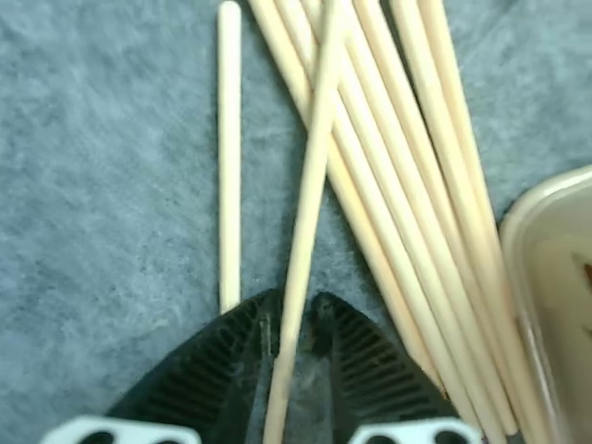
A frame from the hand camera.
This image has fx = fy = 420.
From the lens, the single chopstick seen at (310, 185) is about 4.3 in away.
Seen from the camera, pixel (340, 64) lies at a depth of 4.1 in.
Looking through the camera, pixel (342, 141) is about 4.2 in away.
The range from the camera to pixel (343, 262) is 4.7 in.
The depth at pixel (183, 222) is 4.5 in.
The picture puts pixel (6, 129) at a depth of 4.2 in.
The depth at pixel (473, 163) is 4.3 in.
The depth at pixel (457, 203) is 4.4 in.
